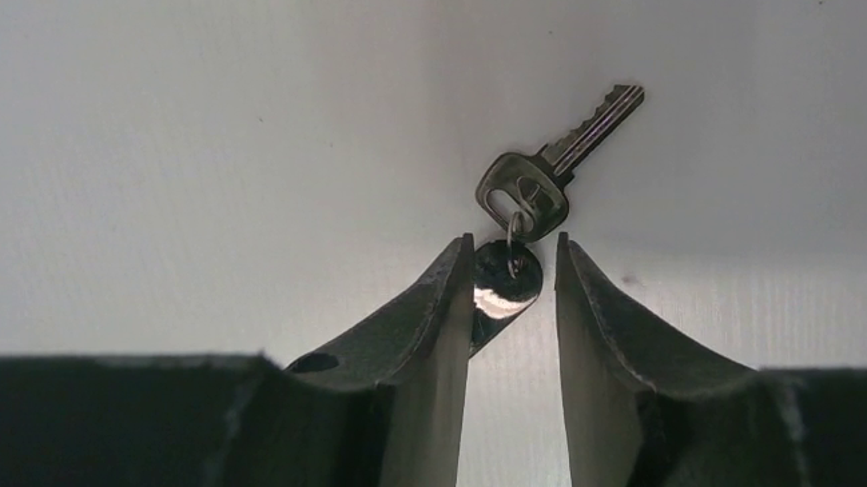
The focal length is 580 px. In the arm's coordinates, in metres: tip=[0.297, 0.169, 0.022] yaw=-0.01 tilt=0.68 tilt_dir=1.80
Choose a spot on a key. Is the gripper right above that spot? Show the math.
Key: pixel (532, 178)
Where the gripper would land: (522, 237)
Error right in the picture ≈ 0.003 m
Error up in the picture ≈ 0.017 m
Picture right, in the arm's axes = (cos(yaw), sin(yaw)) = (cos(-0.01), sin(-0.01)) = (1.000, -0.010)
Picture up, in the arm's axes = (-sin(yaw), cos(yaw)) = (0.010, 1.000)
Move = error right × picture right + error up × picture up = 0.003 × (1.000, -0.010) + 0.017 × (0.010, 1.000) = (0.003, 0.017) m
Goal = tip + move = (0.297, 0.169) + (0.003, 0.017) = (0.300, 0.186) m
Distance to move = √(0.003² + 0.017²) = 0.017 m
Lined up (within 0.02 m)? 0.017 < 0.02, so yes
